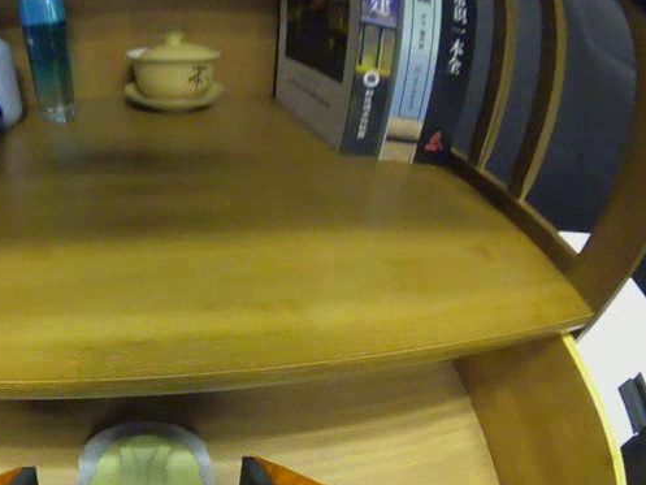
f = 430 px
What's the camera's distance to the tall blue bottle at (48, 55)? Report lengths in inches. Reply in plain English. The z-distance from the camera to the tall blue bottle at (48, 55) is 10.7 in.
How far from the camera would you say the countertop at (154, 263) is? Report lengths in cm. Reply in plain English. From where the picture was taken, the countertop at (154, 263) is about 17.8 cm away.
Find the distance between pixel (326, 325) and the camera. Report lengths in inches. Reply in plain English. The z-distance from the camera to pixel (326, 325) is 6.7 in.
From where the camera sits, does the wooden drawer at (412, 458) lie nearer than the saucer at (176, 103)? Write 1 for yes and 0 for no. 1
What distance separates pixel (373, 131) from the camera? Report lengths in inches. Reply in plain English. The distance between the lens and pixel (373, 131) is 12.9 in.
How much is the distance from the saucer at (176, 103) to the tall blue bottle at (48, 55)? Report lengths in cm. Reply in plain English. A string stretched from the saucer at (176, 103) to the tall blue bottle at (48, 55) would measure 12.1 cm.
